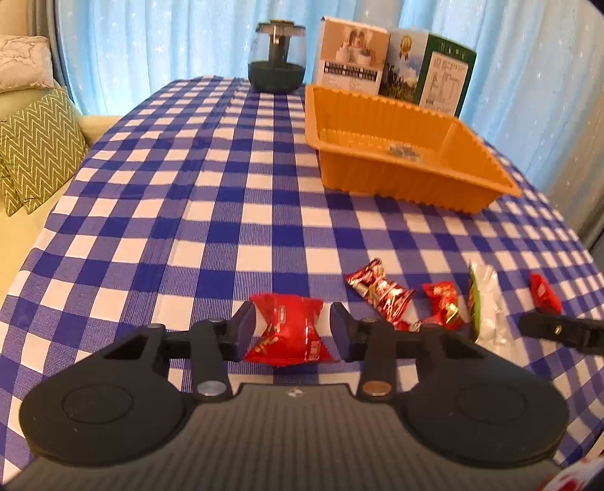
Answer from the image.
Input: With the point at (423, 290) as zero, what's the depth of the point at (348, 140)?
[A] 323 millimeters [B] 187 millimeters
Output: B
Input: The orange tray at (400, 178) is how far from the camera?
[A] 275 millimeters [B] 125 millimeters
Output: A
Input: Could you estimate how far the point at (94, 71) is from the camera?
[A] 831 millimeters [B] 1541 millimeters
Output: A
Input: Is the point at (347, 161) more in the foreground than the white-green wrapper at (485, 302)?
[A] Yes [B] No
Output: B
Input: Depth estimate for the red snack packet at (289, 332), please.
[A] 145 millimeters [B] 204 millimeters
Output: A
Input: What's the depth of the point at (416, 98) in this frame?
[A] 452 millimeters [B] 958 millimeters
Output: A
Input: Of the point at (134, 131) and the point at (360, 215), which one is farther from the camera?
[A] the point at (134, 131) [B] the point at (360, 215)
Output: A
